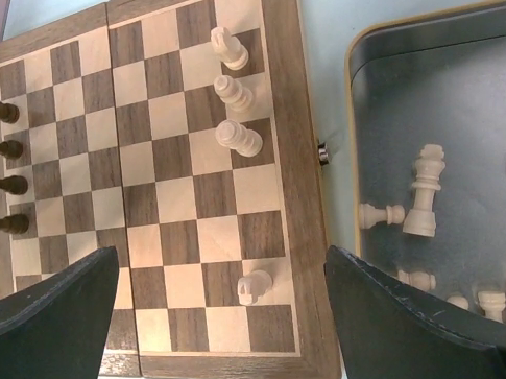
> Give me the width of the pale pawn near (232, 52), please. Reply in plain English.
Somewhere near 0.016 m.
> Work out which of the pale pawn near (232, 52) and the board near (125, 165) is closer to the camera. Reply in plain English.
The pale pawn is nearer the lens.
